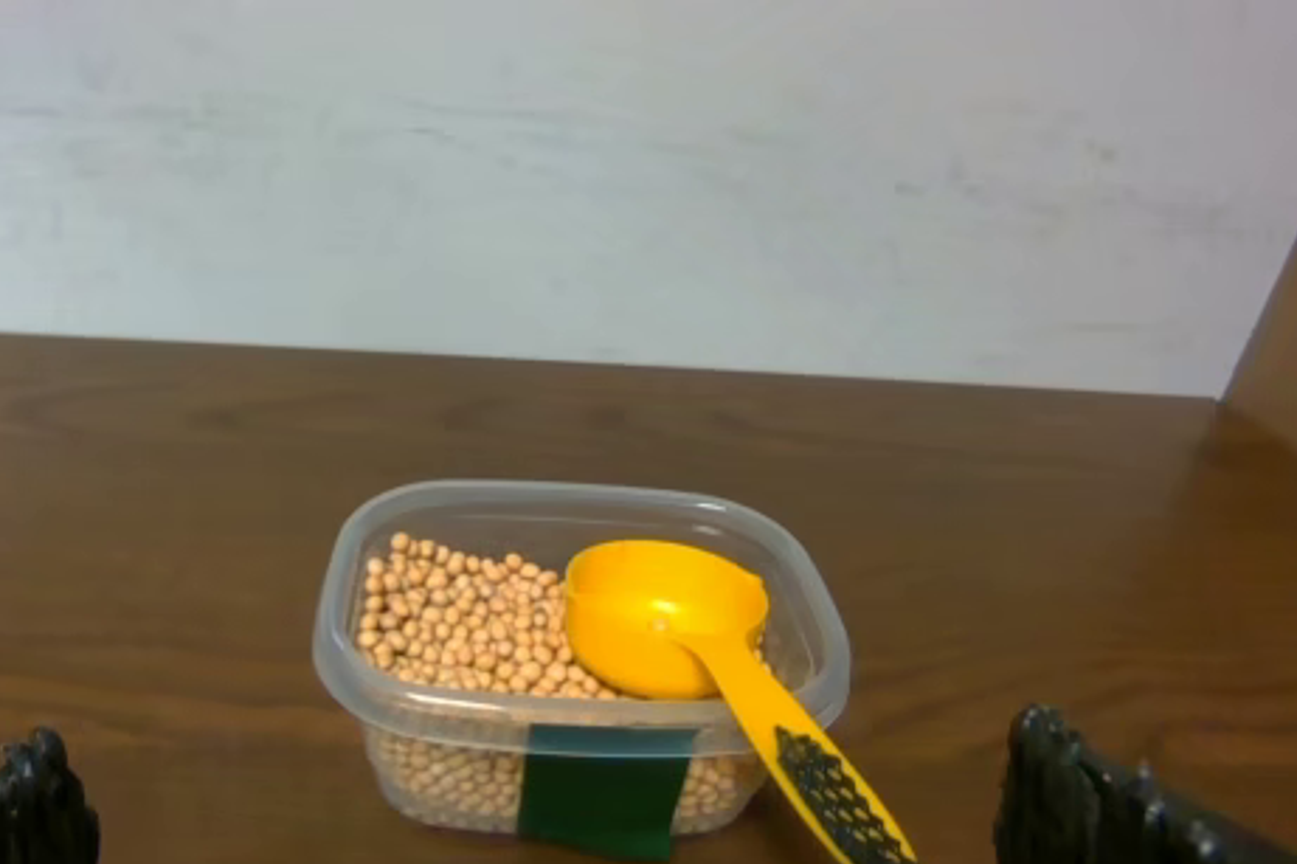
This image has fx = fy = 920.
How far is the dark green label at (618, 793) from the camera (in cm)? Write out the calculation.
Actual size ~ 4.6 cm
Edges: (522, 791), (679, 795)
Size in pixels = sqrt((679 - 522)**2 + (795 - 791)**2) = 157 px
Distance = focal length * actual size / size in pixels = 920 * 4.6 / 157 = 27.0 cm
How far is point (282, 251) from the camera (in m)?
0.57
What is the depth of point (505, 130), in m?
0.55
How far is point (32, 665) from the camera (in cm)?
33.9
